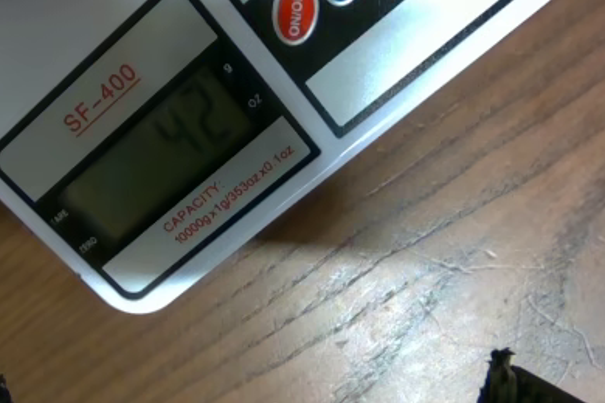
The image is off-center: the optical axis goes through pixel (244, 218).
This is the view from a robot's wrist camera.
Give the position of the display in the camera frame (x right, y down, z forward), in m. -0.018, -0.019, 0.129
